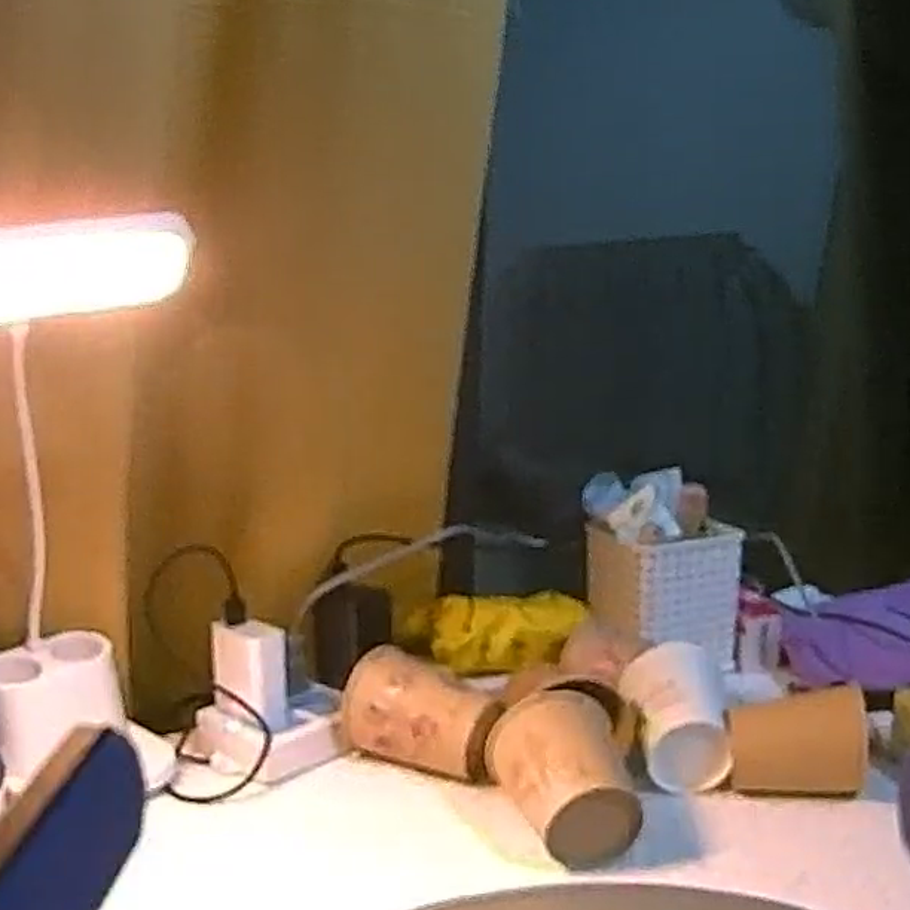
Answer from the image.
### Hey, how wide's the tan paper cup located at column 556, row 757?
5.8cm

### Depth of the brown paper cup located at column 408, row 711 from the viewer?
52.4cm

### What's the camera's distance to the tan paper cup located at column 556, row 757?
44.7cm

